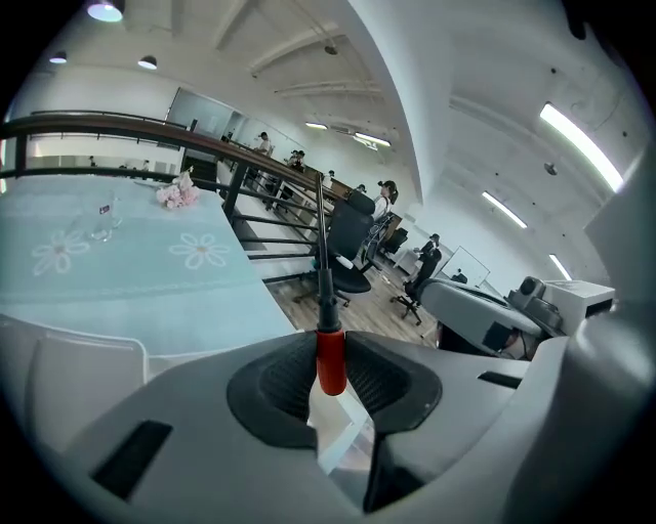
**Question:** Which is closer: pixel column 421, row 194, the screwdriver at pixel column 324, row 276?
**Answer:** screwdriver at pixel column 324, row 276

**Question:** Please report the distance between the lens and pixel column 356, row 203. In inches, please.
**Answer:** 59.9

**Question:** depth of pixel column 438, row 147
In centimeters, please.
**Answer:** 241.0

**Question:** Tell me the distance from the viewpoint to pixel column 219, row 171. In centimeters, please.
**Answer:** 414.0

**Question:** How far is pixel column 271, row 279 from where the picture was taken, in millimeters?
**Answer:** 1443

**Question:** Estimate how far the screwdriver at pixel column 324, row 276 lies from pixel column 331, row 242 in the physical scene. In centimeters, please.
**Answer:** 143.9

